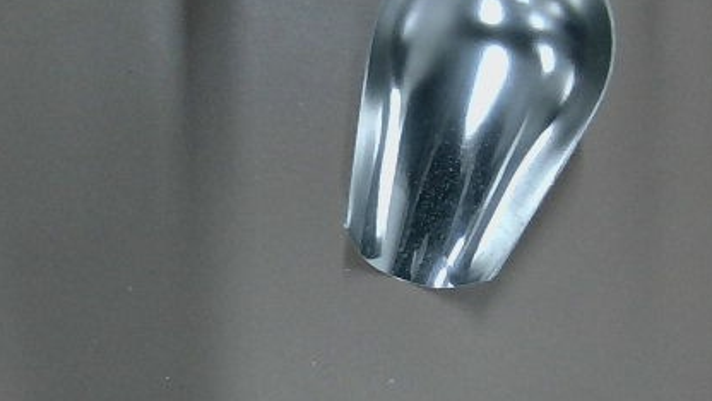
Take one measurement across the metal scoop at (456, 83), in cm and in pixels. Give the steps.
Physical size: about 9.5 cm
Endpoints: (369, 65), (593, 113)
Size in pixels = sqrt((593 - 369)^2 + (113 - 65)^2) = 229 px
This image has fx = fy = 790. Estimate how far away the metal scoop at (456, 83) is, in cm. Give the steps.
Depth = focal length * physical size / size in pixels = 790 * 9.5 / 229 = 32.8 cm
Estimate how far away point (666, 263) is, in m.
0.359
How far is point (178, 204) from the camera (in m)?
0.355
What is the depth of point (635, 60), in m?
0.356
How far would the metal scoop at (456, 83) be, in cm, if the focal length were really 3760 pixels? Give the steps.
Depth = focal length * physical size / size in pixels = 3760 * 9.5 / 229 = 156.0 cm
